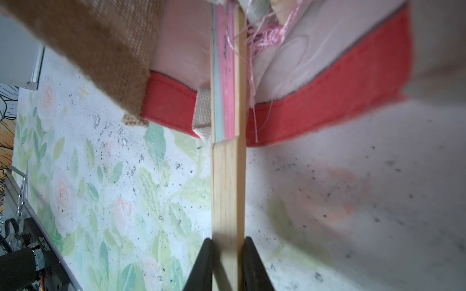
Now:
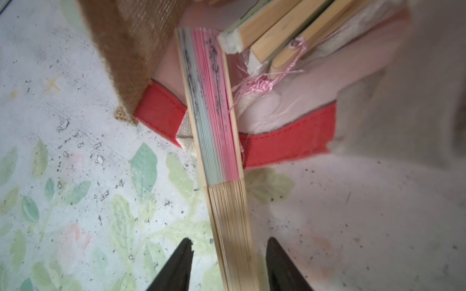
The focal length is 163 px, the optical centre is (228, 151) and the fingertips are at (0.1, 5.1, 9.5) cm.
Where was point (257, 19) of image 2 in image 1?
out of view
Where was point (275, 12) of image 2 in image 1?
out of view
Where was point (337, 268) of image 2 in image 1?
[364, 201]
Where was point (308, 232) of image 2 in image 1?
[322, 165]
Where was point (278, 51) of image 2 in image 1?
out of view
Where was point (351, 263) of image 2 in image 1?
[384, 193]
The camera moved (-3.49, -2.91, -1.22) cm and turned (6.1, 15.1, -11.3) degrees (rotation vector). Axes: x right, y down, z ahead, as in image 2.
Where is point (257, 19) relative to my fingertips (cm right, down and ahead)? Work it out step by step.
Match in image 1: out of view, so can't triangulate
Depth ≈ 8.3 cm
Right of the camera ≈ 1.5 cm
Down from the camera ≈ -6.3 cm
From the fingertips = (right, down, depth) - fingertips = (1.5, -6.3, 8.3) - (0.1, 5.1, 9.5) = (1.4, -11.4, -1.2) cm
Between the fingers? no
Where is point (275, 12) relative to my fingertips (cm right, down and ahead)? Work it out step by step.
Match in image 1: out of view, so can't triangulate
Depth ≈ 8.5 cm
Right of the camera ≈ 2.4 cm
Down from the camera ≈ -6.7 cm
From the fingertips = (right, down, depth) - fingertips = (2.4, -6.7, 8.5) - (0.1, 5.1, 9.5) = (2.3, -11.8, -1.0) cm
Between the fingers? no
